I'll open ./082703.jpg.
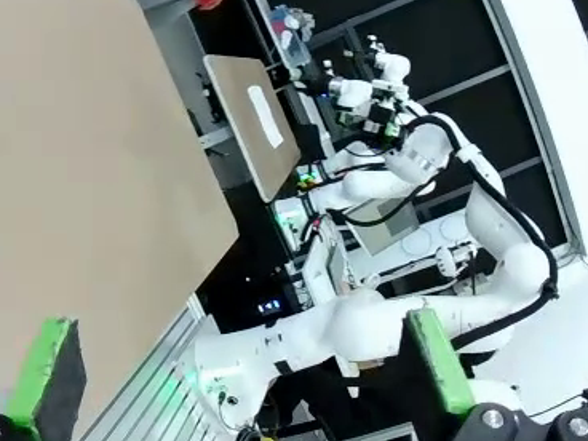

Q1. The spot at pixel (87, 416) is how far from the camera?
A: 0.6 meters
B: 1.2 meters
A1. A

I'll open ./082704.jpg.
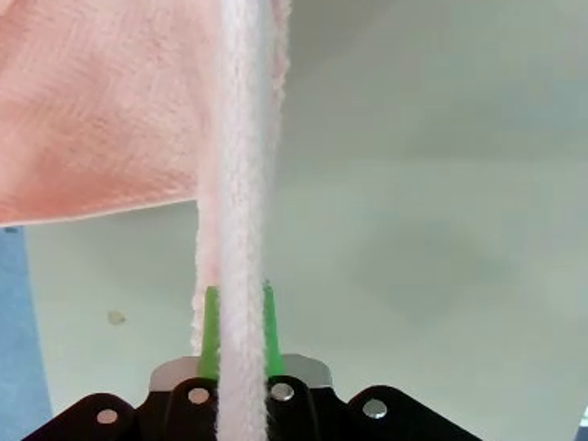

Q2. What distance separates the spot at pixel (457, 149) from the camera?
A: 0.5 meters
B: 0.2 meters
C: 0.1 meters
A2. A

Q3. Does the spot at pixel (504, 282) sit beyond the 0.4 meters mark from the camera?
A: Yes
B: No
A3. A

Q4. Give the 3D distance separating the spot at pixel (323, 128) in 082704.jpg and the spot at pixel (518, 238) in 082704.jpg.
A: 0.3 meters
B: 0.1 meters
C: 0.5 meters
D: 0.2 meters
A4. D

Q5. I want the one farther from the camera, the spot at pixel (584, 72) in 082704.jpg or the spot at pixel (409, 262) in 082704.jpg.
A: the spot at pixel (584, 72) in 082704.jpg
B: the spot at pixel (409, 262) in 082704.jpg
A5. B

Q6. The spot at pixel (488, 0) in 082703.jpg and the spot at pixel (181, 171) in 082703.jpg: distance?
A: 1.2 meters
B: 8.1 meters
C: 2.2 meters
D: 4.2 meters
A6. D

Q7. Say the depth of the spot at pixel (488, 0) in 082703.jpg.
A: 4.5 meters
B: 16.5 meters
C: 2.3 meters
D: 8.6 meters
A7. A

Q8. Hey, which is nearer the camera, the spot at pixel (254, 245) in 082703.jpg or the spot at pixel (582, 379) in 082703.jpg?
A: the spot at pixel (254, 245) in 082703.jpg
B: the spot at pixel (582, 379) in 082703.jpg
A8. A

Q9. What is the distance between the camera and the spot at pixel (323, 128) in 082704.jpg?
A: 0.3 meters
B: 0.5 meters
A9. B

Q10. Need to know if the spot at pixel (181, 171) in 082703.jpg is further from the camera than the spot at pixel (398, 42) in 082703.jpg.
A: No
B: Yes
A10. A

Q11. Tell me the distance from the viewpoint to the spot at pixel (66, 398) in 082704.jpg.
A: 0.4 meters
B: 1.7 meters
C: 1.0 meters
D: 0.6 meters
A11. D

